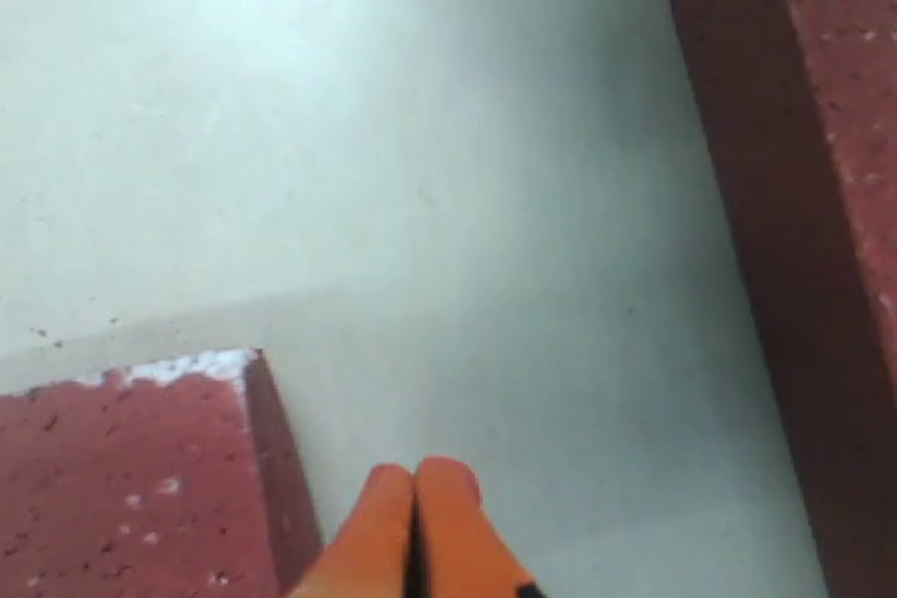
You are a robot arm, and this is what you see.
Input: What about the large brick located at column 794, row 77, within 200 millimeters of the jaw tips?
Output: Yep.
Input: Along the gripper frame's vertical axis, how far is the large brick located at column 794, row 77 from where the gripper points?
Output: Up: 67 millimeters.
